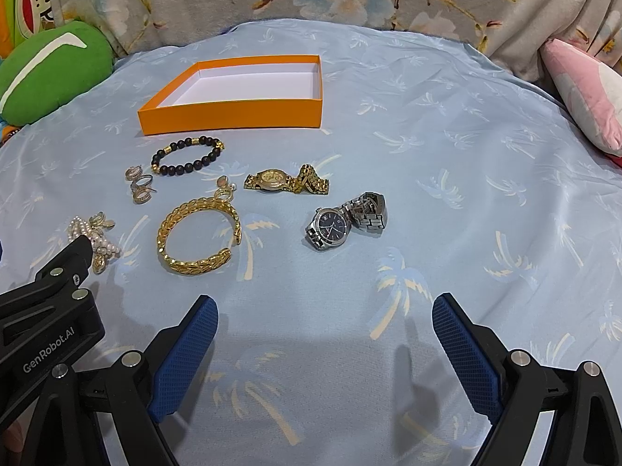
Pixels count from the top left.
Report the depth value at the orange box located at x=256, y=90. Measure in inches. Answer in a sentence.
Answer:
Measured from the camera, the orange box located at x=256, y=90 is 14.4 inches away.
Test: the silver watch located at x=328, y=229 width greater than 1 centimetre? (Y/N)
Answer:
Y.
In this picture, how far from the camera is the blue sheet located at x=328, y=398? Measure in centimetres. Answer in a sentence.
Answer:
The blue sheet located at x=328, y=398 sits 11.2 centimetres from the camera.
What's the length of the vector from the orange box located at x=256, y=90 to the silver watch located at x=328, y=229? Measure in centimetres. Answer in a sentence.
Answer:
In the real scene, the orange box located at x=256, y=90 and the silver watch located at x=328, y=229 are separated by 28.3 centimetres, point to point.
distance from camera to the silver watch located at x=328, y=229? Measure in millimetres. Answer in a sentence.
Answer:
From where the picture was taken, the silver watch located at x=328, y=229 is about 178 millimetres away.
